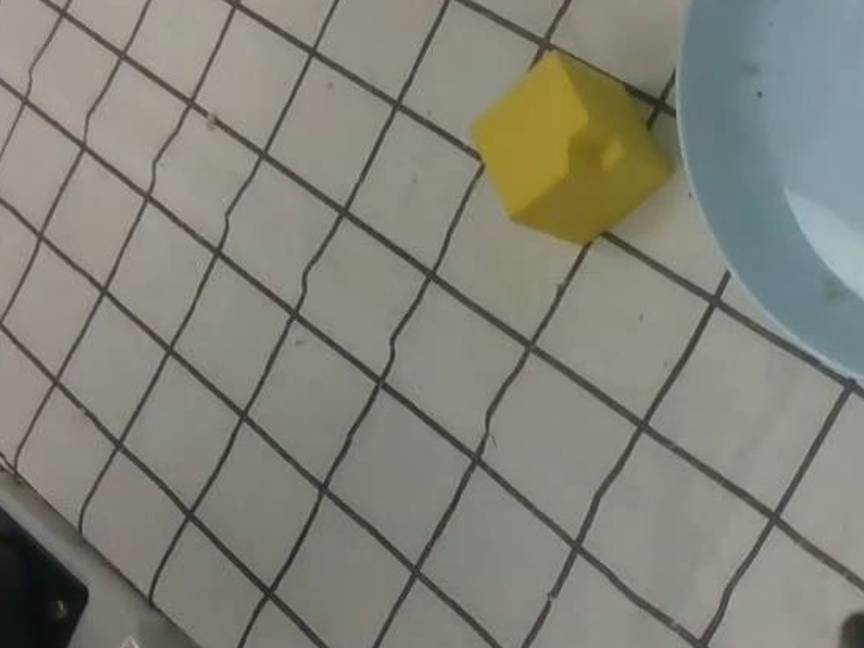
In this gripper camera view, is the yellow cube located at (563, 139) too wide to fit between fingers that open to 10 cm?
No.
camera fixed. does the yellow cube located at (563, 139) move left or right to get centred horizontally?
Left.
